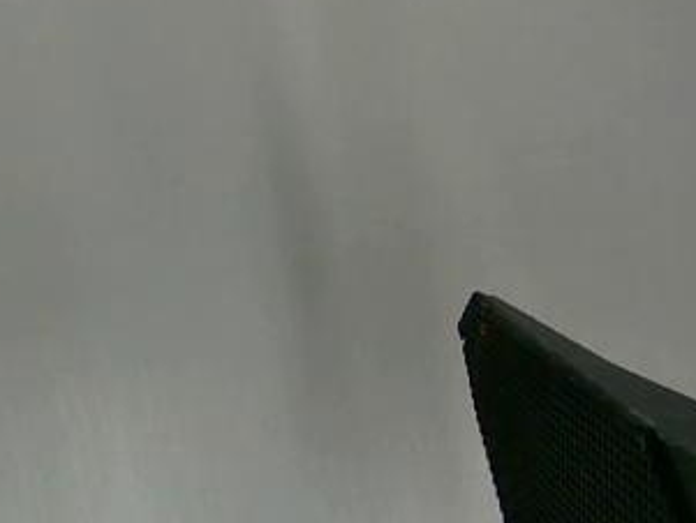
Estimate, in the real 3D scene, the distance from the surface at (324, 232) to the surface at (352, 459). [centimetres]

7 cm

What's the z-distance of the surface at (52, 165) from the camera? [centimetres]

28 cm

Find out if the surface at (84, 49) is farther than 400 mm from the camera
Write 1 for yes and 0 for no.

0

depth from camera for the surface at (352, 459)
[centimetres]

27 cm

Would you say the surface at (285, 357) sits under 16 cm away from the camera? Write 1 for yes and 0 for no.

0

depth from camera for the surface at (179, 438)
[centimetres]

27 cm

